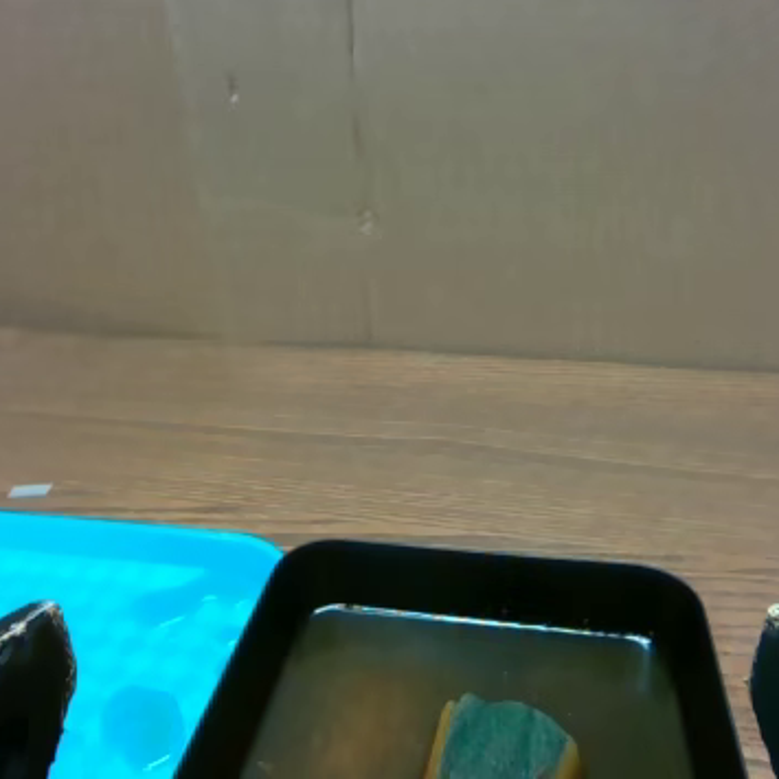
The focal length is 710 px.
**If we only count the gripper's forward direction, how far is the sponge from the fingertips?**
0.105 m more.

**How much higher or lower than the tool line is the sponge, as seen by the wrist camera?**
Around 0.151 m down, I think.

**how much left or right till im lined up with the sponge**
0.032 m right.

